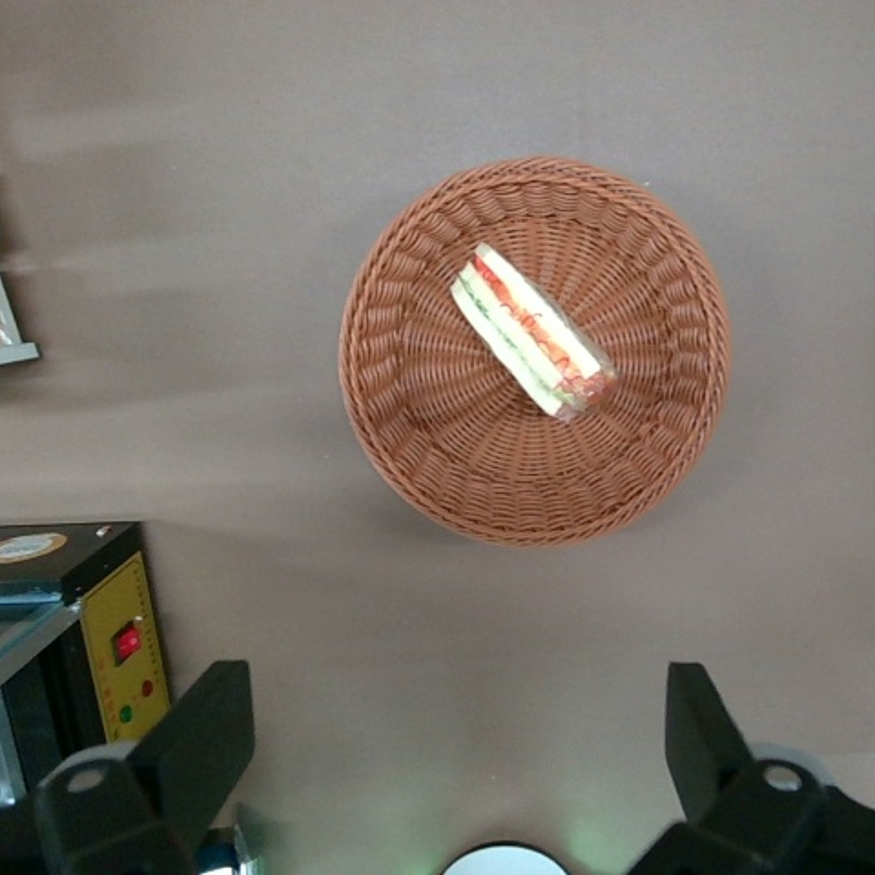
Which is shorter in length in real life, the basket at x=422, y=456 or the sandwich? sandwich
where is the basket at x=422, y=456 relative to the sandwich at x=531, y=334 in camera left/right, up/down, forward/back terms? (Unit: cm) 8.7 left, 8.4 down, 9.9 forward
